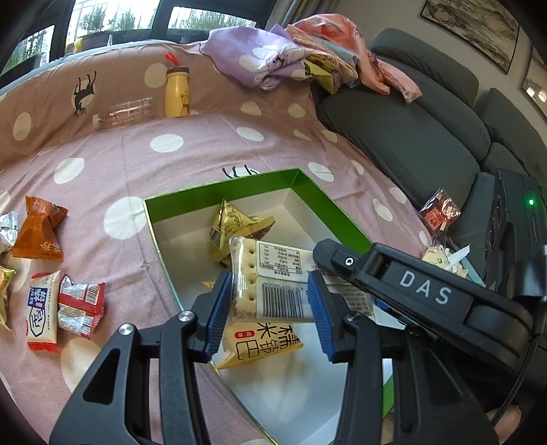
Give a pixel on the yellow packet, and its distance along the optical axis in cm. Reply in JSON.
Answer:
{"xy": [263, 344], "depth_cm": 15.2}

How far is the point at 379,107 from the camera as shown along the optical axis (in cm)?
61.6

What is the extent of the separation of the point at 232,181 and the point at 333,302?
0.568 ft

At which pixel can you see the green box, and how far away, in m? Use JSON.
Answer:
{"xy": [328, 202], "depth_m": 0.253}

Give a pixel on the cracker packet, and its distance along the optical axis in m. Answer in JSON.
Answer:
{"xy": [273, 284], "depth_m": 0.119}

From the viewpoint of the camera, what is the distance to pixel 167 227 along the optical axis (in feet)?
0.678

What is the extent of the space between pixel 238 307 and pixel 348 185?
43.8 cm

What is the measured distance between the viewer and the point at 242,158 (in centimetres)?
37.9

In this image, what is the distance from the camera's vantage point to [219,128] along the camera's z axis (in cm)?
43.4

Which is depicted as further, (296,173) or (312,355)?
(296,173)

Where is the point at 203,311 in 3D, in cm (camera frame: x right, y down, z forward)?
(-2.9, 3.6, 7.8)

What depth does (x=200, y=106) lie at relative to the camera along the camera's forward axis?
1.595 feet

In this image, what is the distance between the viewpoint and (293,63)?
0.495 metres

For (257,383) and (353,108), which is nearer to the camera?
(257,383)

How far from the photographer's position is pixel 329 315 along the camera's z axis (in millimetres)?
77

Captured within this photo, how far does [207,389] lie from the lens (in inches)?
5.25

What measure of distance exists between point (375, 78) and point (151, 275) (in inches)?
34.17

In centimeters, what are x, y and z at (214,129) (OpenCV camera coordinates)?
(-13.5, -21.3, 42.6)

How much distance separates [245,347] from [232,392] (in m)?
0.049
